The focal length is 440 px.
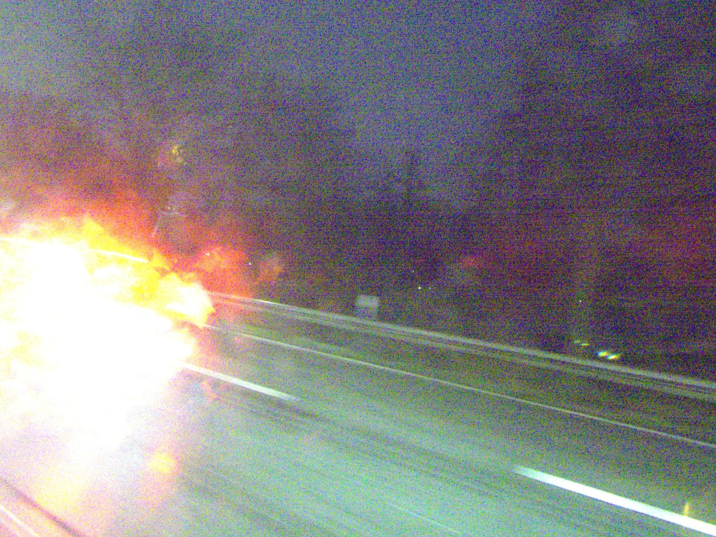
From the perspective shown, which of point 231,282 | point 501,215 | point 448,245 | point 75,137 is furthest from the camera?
point 448,245

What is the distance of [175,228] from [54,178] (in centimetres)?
1200

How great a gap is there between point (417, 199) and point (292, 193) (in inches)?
1146

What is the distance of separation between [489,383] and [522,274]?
27.2 metres

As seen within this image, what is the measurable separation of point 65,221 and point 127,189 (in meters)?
4.85

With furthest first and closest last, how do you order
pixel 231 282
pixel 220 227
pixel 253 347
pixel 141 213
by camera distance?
pixel 141 213
pixel 220 227
pixel 231 282
pixel 253 347

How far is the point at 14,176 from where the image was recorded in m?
30.0

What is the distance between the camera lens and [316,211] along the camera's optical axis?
16.6 metres

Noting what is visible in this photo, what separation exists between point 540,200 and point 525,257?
24.5 metres

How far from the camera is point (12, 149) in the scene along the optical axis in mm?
27717

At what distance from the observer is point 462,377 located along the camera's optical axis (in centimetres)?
866

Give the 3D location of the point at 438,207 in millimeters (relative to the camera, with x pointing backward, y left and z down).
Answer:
(-46222, -8313, -6043)

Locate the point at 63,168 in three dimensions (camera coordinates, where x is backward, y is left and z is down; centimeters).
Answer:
(-2666, 1813, -596)

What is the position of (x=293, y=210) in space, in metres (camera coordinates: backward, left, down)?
(-15.78, 2.31, -1.98)

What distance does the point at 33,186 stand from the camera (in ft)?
92.3

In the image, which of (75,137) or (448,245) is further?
(448,245)

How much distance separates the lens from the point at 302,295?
1547cm

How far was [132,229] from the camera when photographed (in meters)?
26.4

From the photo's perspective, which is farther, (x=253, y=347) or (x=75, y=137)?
(x=75, y=137)

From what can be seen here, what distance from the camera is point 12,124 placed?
49.6 m

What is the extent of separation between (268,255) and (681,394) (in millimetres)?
12964

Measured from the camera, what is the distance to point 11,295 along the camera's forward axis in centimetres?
445

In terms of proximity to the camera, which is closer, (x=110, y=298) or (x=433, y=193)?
(x=110, y=298)
